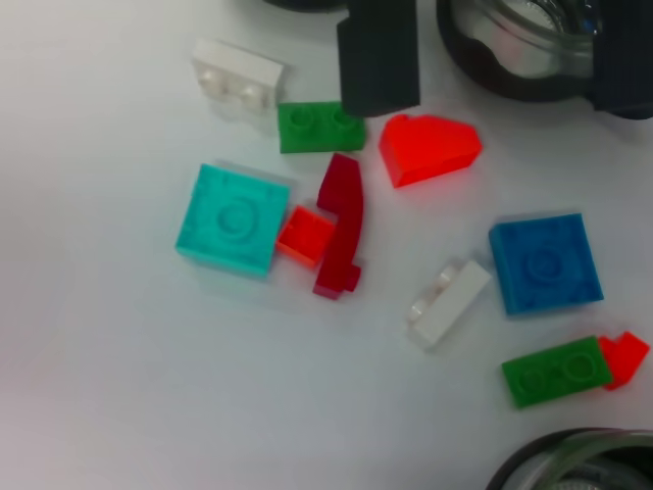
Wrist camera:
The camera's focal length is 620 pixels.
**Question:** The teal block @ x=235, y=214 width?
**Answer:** 0.031 m.

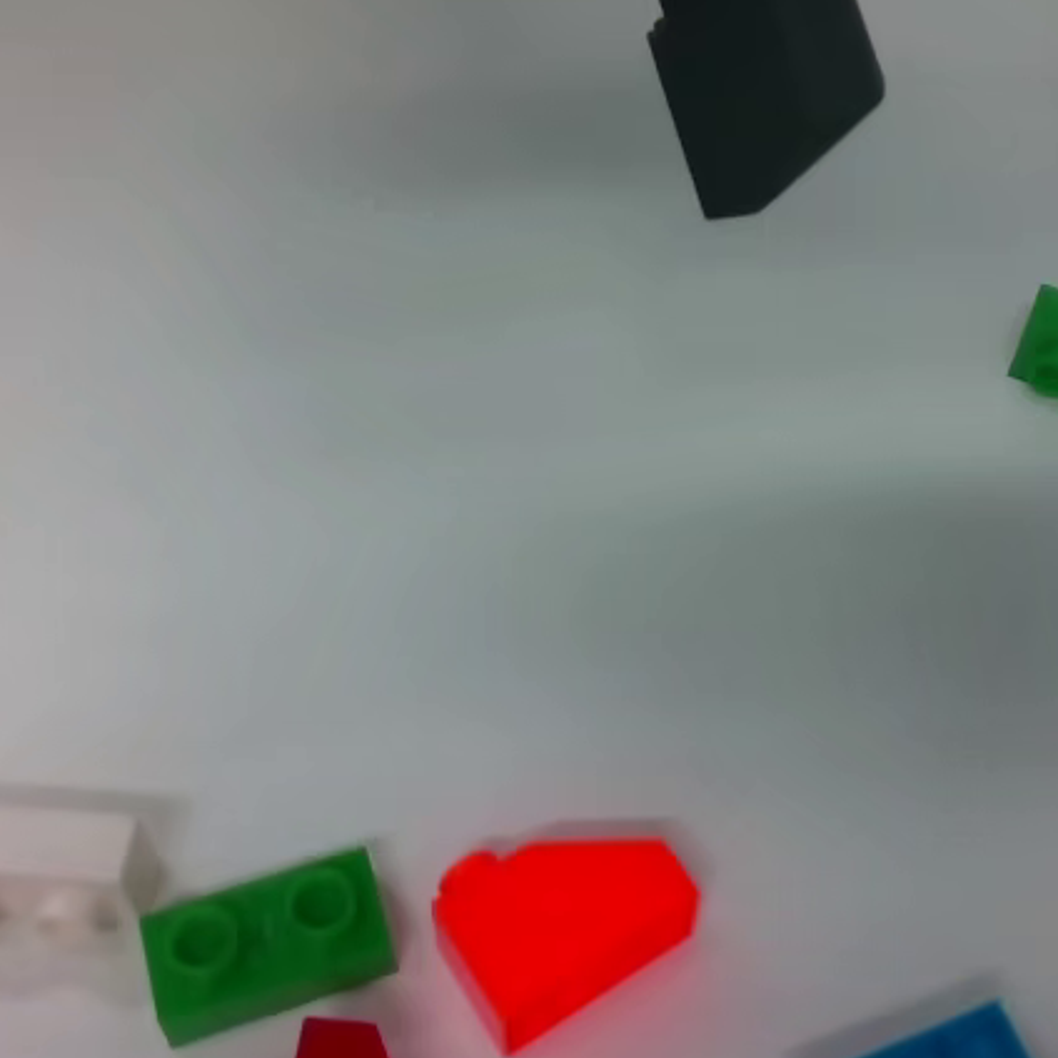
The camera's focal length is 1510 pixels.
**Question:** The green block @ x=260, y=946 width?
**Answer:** 0.017 m.

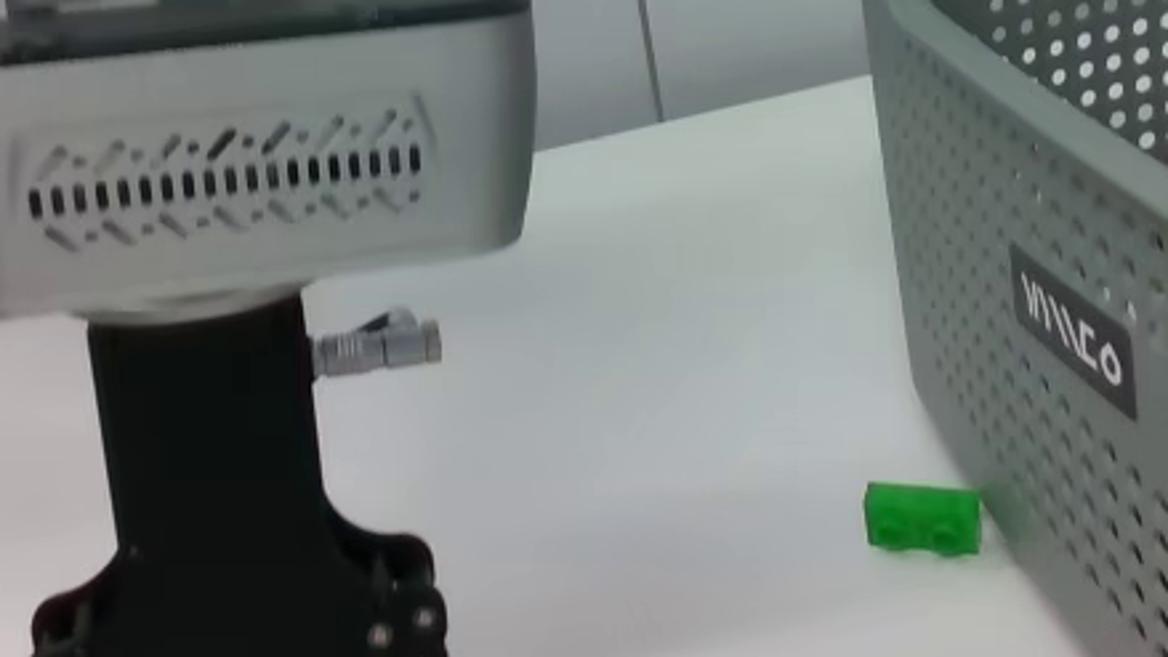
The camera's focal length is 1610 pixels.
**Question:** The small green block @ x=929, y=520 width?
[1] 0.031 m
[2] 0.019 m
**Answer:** [2] 0.019 m

